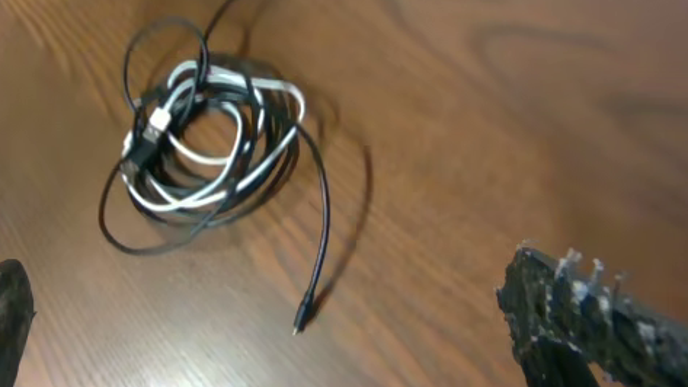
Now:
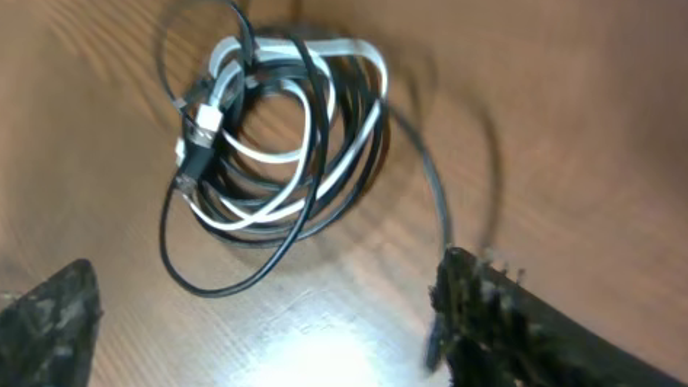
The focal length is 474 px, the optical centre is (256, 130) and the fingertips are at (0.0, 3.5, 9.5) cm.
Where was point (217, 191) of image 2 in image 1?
[153, 178]
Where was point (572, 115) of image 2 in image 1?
[423, 161]
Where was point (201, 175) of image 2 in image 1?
[144, 163]
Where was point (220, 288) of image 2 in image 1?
[145, 249]
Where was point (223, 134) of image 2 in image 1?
[167, 134]
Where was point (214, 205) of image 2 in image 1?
[148, 190]
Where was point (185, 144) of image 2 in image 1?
[133, 138]
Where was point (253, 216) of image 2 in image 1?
[179, 202]
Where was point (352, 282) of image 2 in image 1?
[250, 263]
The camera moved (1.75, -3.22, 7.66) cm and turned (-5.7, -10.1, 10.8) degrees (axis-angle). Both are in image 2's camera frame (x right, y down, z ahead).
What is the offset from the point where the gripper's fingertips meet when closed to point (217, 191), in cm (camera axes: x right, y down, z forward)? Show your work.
Match in image 1: (153, 178)
Lens distortion: small
With the camera's turn undone = (153, 178) rotated by (5.7, 10.1, -10.8) degrees = (244, 141)
Shift in y = 141 - 191 = -50 px
Pixels from centre = 141 - 130 = 11 px
Depth = (focal length * move down - pixels from centre * move ahead) / shift = (474 * (-3.22) - 11 * 7.66) / (-50) = (-1526.28 - 84.26) / (-50) = -1610.54 / (-50) = 32.2 cm
Right of the camera = (x - centre x) * depth / focal length = (217 - 256) * 32.2 / 474 = -2.6 cm
Down from the camera = (y - centre y) * depth / focal length = (191 - 130) * 32.2 / 474 = 4.1 cm
From the fingertips = (right, down, depth) - fingertips = (-2.6, 4.1, 32.2) - (0.0, 3.5, 9.5) = (-2.6, 0.6, 22.7) cm
Between the fingers? no
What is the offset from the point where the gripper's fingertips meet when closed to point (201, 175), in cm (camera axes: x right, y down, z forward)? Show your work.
Match in image 1: (144, 163)
Lens distortion: small
With the camera's turn undone = (144, 163) rotated by (5.7, 10.1, -10.8) degrees = (233, 128)
Shift in y = 128 - 175 = -47 px
Pixels from centre = 128 - 130 = -2 px
Depth = (focal length * move down - pixels from centre * move ahead) / shift = (474 * (-3.22) - (-2) * 7.66) / (-47) = (-1526.28 - (-15.32)) / (-47) = -1510.96 / (-47) = 32.1 cm
Right of the camera = (x - centre x) * depth / focal length = (201 - 256) * 32.1 / 474 = -3.7 cm
Down from the camera = (y - centre y) * depth / focal length = (175 - 130) * 32.1 / 474 = 3.0 cm
From the fingertips = (right, down, depth) - fingertips = (-3.7, 3.0, 32.1) - (0.0, 3.5, 9.5) = (-3.7, -0.5, 22.6) cm
Between the fingers? no
